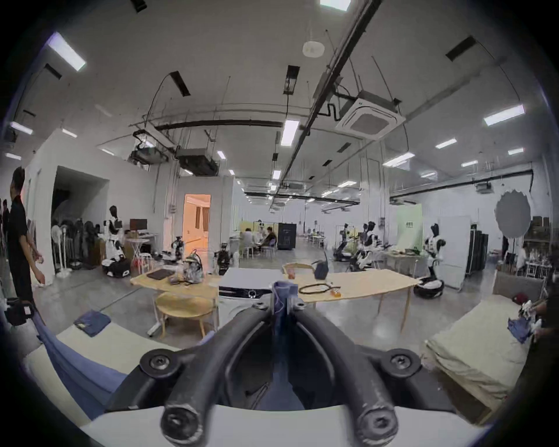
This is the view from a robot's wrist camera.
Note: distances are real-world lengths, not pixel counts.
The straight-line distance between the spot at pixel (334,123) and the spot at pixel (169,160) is 640 cm.
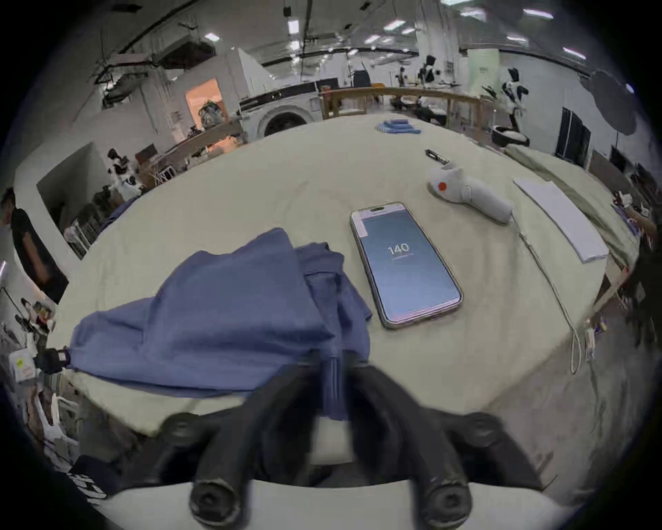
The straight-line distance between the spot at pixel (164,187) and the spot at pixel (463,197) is 122 cm.
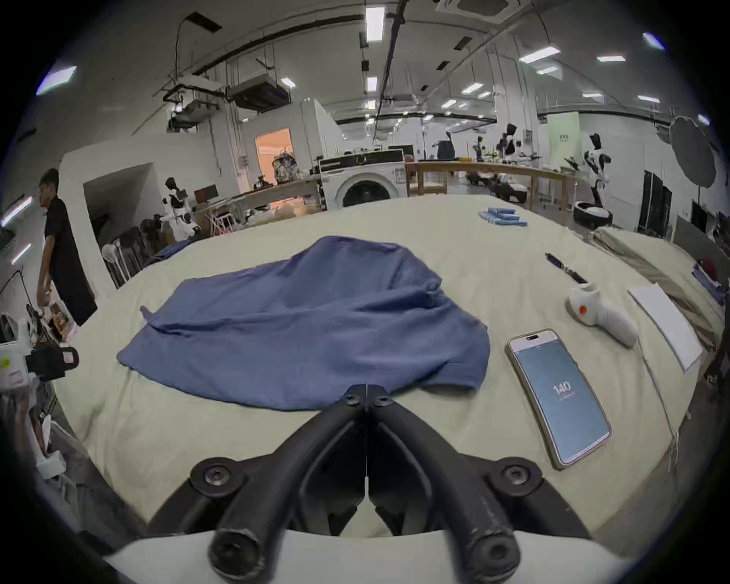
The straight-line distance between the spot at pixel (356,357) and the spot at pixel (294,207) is 219 cm.
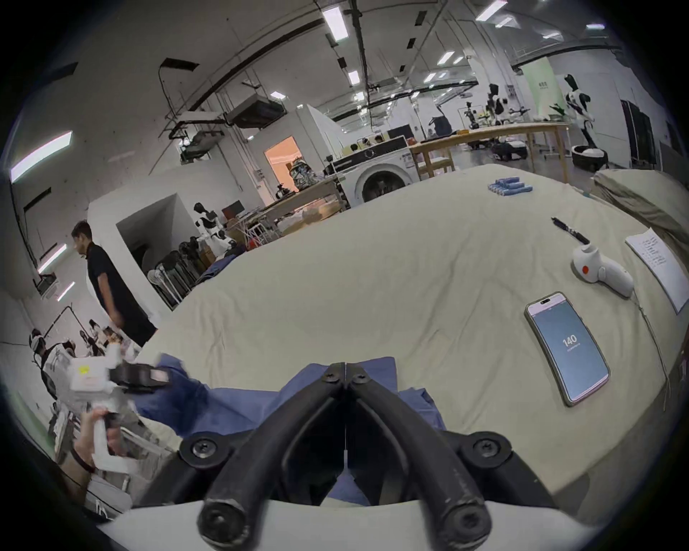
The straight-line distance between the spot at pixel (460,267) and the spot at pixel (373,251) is 25 cm.
